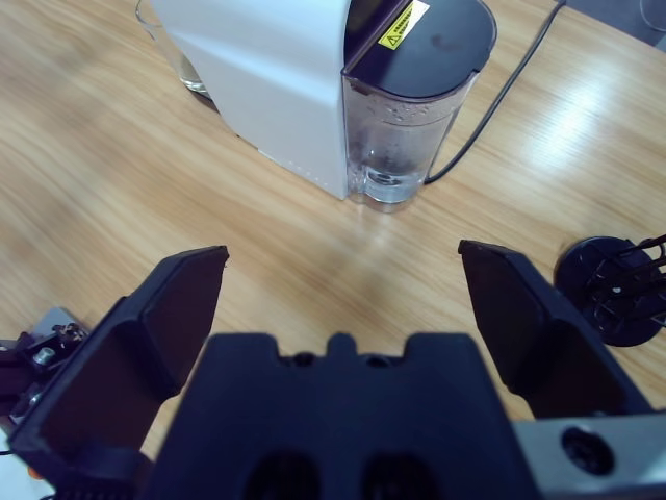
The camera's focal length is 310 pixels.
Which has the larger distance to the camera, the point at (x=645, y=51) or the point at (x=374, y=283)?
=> The point at (x=645, y=51), it's more distant.
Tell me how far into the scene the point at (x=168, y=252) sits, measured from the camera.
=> It's roughly 34.4 cm from the lens.
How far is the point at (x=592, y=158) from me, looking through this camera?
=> Estimated at 35.0 cm.
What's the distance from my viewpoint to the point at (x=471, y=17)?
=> It's roughly 19.7 cm from the lens.
